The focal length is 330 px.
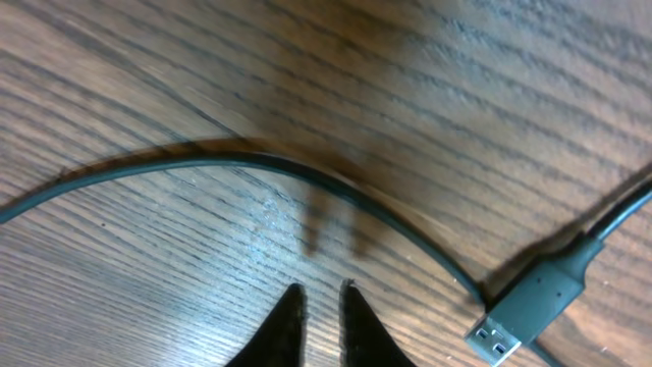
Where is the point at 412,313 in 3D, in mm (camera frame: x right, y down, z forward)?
(30, 46, 118)

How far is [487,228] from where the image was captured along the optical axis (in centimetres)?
9.8

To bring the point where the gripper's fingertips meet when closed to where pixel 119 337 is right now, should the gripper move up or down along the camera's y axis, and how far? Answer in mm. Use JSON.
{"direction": "down", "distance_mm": 28}

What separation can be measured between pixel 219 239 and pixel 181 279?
2.5cm

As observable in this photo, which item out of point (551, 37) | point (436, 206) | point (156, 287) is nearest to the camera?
point (551, 37)

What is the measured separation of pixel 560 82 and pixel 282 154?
0.228ft

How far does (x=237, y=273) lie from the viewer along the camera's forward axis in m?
0.11

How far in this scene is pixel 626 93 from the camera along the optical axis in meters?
0.08

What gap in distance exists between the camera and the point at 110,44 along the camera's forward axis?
0.249 feet

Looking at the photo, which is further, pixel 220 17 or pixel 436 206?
pixel 436 206

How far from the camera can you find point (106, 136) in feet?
0.29

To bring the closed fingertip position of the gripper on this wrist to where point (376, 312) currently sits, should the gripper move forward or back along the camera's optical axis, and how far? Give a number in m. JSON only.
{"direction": "forward", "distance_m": 0.023}

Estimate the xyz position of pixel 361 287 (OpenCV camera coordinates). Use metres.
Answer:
(0.012, 0.035, 0.112)

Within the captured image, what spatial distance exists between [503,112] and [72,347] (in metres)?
0.18

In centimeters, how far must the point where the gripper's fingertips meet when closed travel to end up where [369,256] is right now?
2.1

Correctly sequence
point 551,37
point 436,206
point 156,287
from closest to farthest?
point 551,37 < point 436,206 < point 156,287

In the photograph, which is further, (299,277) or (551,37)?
(299,277)

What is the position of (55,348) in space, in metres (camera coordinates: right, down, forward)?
(-0.112, 0.068, 0.135)

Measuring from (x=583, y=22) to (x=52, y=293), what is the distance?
0.585 feet

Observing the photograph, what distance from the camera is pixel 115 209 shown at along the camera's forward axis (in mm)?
99

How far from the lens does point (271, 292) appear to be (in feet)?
0.38

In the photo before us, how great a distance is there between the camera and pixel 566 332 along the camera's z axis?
120 mm

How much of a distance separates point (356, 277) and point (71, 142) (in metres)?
0.09

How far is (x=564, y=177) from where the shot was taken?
8.9 cm

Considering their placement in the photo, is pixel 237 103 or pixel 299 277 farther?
pixel 299 277

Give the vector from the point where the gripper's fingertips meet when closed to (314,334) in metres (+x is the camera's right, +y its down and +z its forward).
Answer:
(-0.004, 0.023, 0.030)
